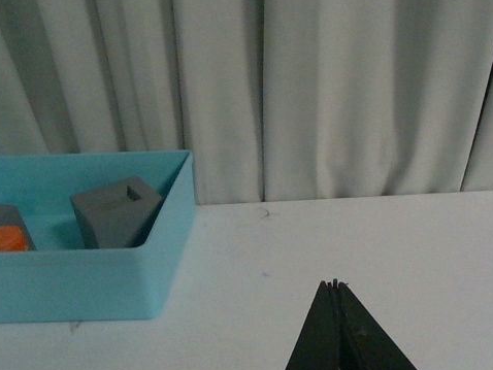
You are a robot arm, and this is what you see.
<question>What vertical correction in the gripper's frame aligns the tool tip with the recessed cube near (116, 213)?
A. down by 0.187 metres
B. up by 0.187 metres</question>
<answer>A.</answer>
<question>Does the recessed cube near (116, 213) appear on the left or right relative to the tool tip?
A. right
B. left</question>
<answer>B.</answer>
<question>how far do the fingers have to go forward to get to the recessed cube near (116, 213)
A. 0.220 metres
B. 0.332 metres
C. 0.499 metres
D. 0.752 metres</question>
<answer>B.</answer>
